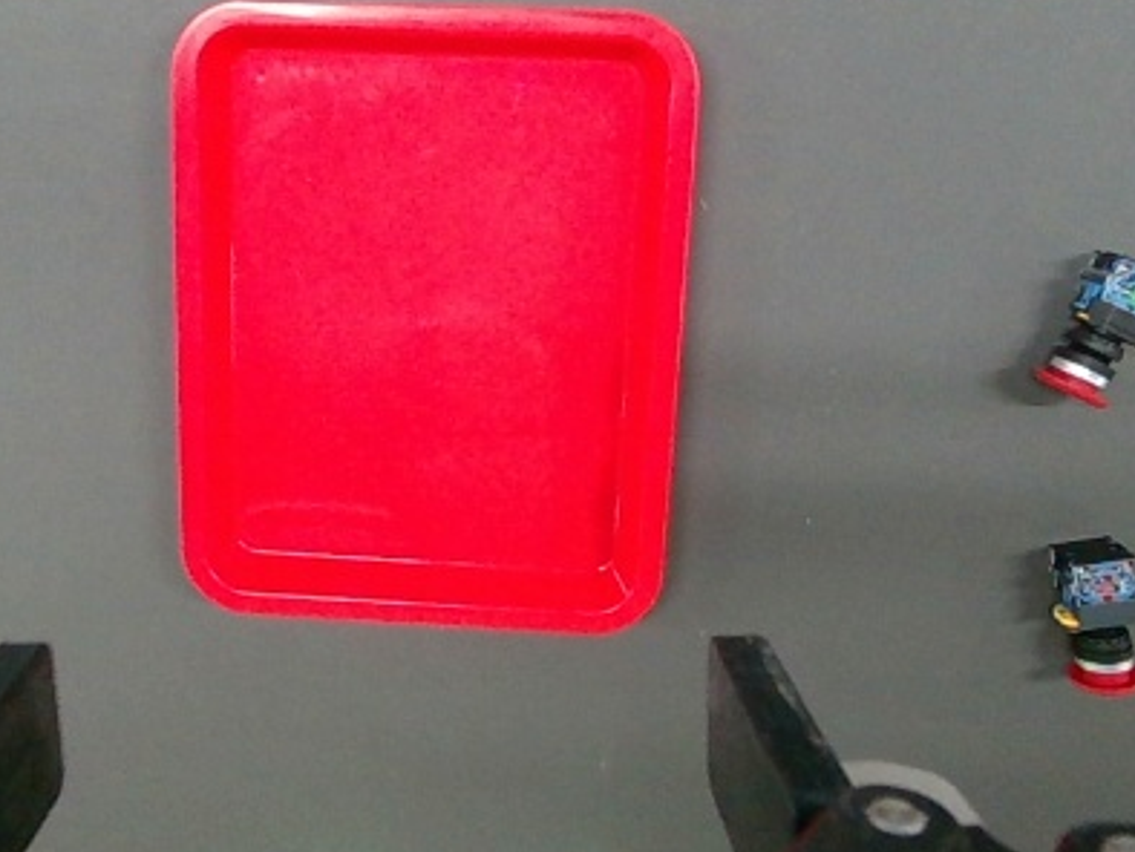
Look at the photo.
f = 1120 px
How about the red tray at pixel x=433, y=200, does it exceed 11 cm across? yes
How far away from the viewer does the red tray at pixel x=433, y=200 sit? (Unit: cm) ~59.7 cm
